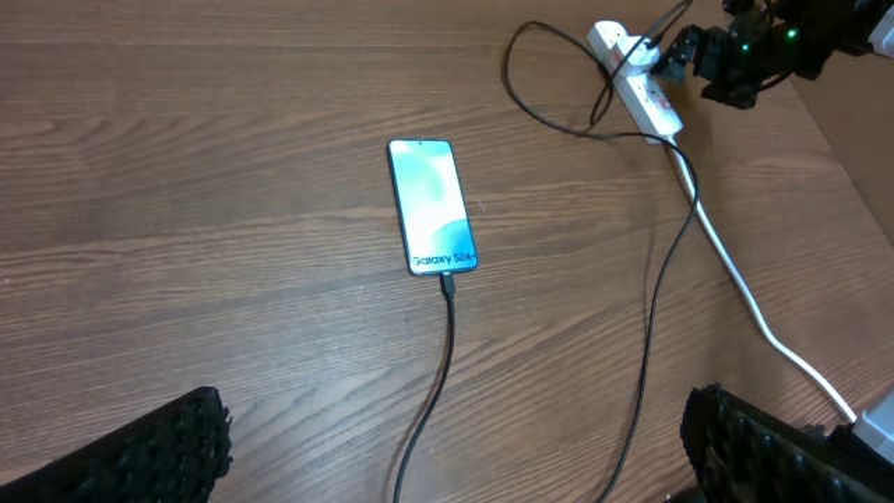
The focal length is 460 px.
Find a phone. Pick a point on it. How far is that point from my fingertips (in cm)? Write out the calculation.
Where the fingertips would meet: pixel (443, 413), depth ~ 9.5 cm
Phone: pixel (439, 242), depth ~ 47.6 cm
Forward = object depth - fingertip depth = 47.6 - 9.5 = 38.1 cm
Right of the fingertips ~ -0.8 cm
Down from the fingertips ~ -4.4 cm
Distance = sqrt(forward**2 + right**2 + down**2) = sqrt(38.1**2 + (-0.8)**2 + (-4.4)**2) = 38.4 cm
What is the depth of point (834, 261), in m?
0.708
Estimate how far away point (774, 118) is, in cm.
80.2
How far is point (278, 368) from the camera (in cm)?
38.8
